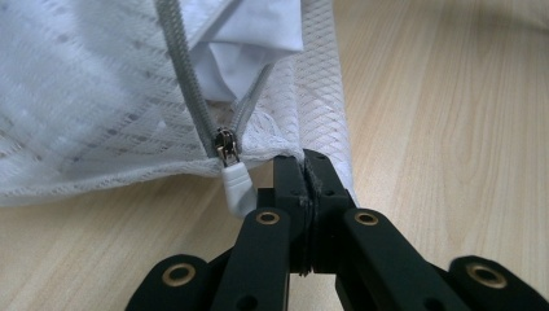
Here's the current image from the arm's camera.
estimated depth of the spot at <247, 132>: 8.8 centimetres.
viewer distance to the zip slider: 8.0 centimetres.
depth reading for the spot at <492, 235>: 14.4 centimetres.
